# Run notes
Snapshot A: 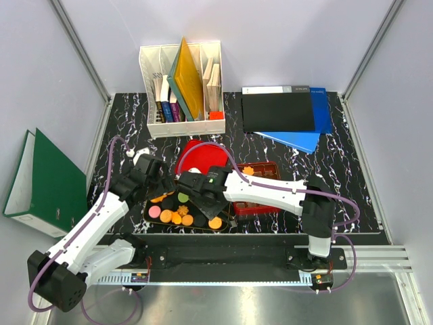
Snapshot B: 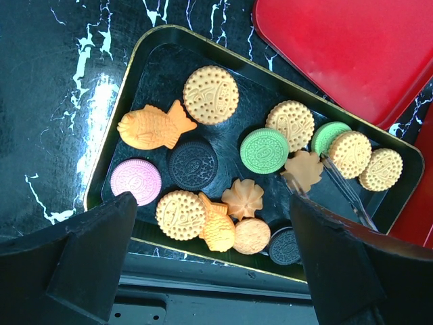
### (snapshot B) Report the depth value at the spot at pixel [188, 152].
Roughly 23.1 cm.

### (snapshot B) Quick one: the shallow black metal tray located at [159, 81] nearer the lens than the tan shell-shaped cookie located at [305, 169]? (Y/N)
Y.

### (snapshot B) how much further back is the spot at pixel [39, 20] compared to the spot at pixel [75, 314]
Roughly 11.2 cm.

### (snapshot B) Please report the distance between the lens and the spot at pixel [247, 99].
Roughly 24.1 cm.

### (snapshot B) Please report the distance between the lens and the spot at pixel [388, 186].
Roughly 28.5 cm.

